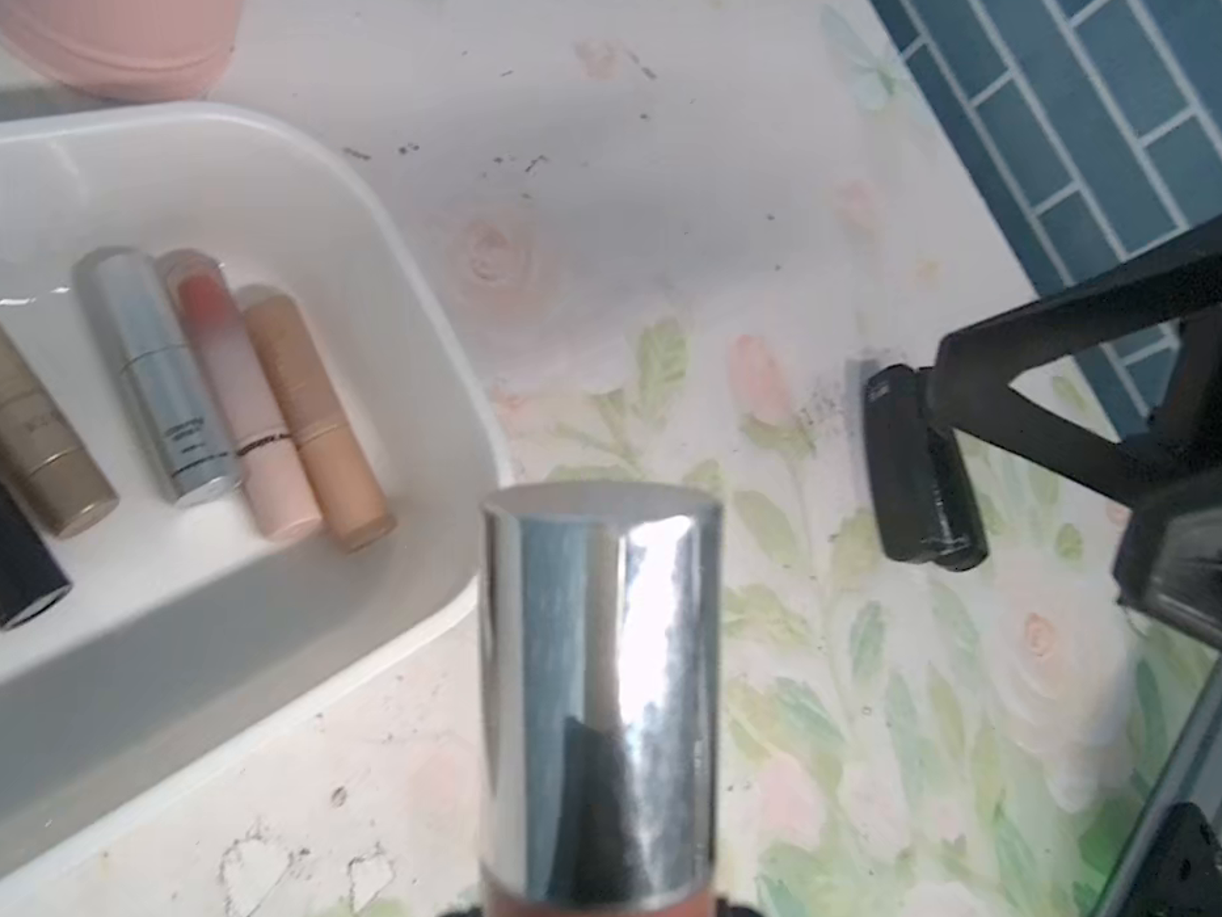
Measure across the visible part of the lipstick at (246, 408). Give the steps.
Physical size: about 10.1 cm
Edge pixels: (188, 251), (295, 537)
Size in pixels = sqrt((295 - 188)^2 + (537 - 251)^2) = 305 px
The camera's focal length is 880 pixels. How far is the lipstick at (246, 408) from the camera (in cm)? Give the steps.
Depth = focal length * physical size / size in pixels = 880 * 10.1 / 305 = 29.1 cm
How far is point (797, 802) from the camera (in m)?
0.375
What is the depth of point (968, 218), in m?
0.645
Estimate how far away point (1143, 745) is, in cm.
52.6
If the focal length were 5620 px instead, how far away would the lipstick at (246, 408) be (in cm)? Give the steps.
Depth = focal length * physical size / size in pixels = 5620 * 10.1 / 305 = 186.1 cm
